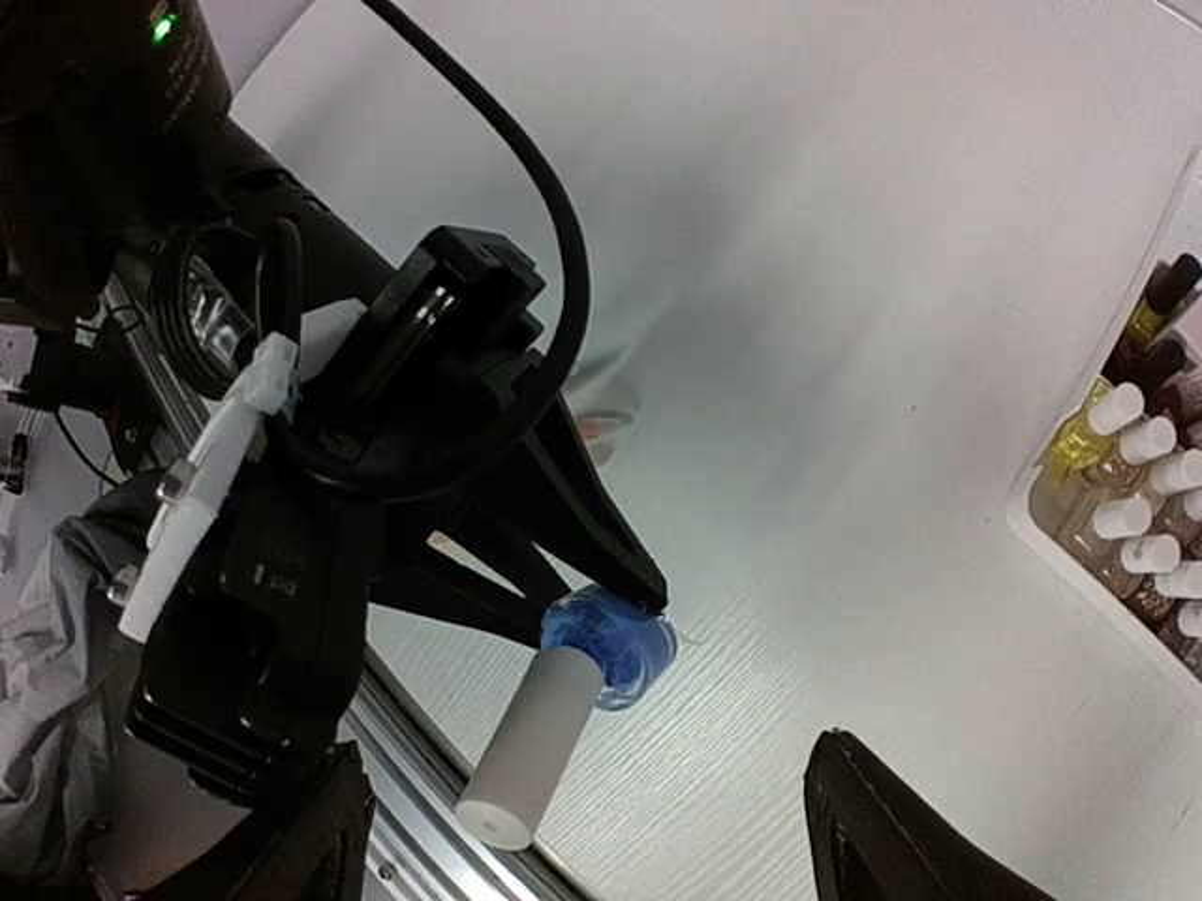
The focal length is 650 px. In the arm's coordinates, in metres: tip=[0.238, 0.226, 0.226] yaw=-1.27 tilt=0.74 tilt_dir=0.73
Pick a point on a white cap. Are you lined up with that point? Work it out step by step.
White cap: at (1120, 408)
Where the gripper would land, going straight down: (751, 640)
Offset right in the image: about 0.173 m
Offset up in the image: about 0.087 m
Image right, in the arm's axes = (cos(yaw), sin(yaw)) = (cos(-1.27), sin(-1.27)) = (0.296, -0.955)
Image up, in the arm's axes = (-sin(yaw), cos(yaw)) = (0.955, 0.296)
Move = offset right * image right + offset up * image up = 0.173 * (0.296, -0.955) + 0.087 * (0.955, 0.296) = (0.134, -0.139) m
Goal = tip + move = (0.238, 0.226) + (0.134, -0.139) = (0.372, 0.087) m
Length of the move = sqrt(0.134^2 + (-0.139)^2) = 0.193 m
Lined up (within 0.02 m)? 0.193 >= 0.02, so no
